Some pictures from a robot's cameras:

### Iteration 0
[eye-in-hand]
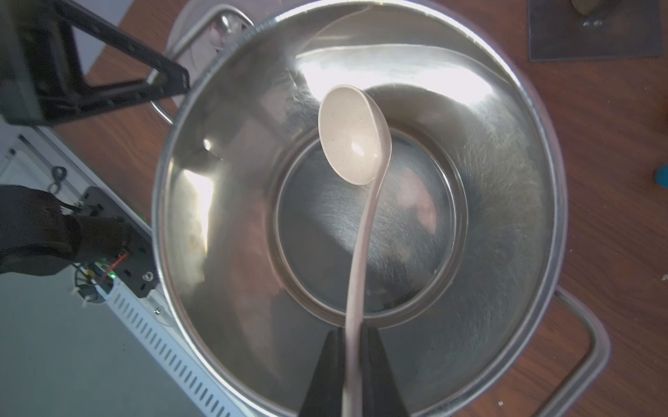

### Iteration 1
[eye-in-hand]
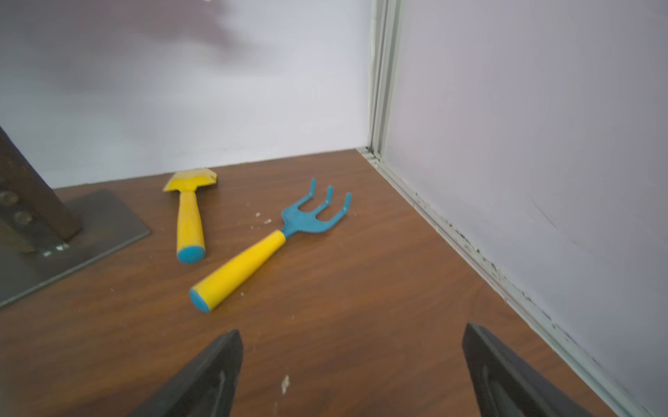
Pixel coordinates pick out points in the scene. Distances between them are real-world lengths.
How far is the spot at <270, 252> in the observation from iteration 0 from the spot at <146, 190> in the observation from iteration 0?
27.3 cm
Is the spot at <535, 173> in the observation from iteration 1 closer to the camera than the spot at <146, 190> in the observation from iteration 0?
yes
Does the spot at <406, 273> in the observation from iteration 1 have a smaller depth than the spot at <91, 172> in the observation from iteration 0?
yes
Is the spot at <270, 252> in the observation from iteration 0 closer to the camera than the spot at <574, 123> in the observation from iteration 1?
no
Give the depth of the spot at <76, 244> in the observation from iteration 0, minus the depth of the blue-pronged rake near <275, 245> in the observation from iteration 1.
4.4 cm
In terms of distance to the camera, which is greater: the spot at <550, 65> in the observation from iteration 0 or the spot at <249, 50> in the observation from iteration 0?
the spot at <550, 65> in the observation from iteration 0
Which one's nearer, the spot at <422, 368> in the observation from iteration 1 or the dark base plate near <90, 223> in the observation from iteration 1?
the spot at <422, 368> in the observation from iteration 1
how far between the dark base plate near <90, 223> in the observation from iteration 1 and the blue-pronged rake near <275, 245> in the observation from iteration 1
25.3 cm
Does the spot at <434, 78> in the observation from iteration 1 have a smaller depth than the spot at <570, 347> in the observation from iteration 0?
no
